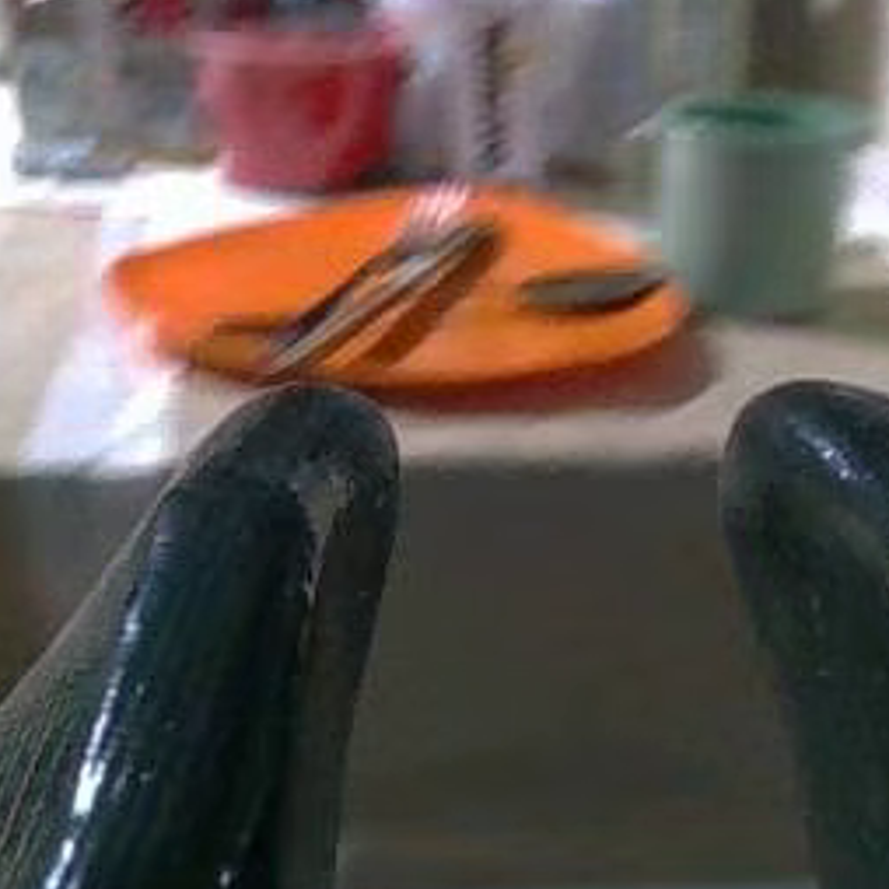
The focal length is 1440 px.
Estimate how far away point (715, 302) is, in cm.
58.1
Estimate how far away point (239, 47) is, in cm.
76.5
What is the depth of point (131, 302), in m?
0.561
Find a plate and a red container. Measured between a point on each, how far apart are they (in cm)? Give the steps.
Plate: at (292, 267), depth ≈ 62.2 cm
Red container: at (309, 134), depth ≈ 76.6 cm
Gap across the image ≈ 7.5 cm
Depth gap = 76.6 - 62.2 = 14.4 cm
Straight-line distance = √(gap across the image² + depth gap²) = √(7.5² + 14.4²) = 16.2 cm
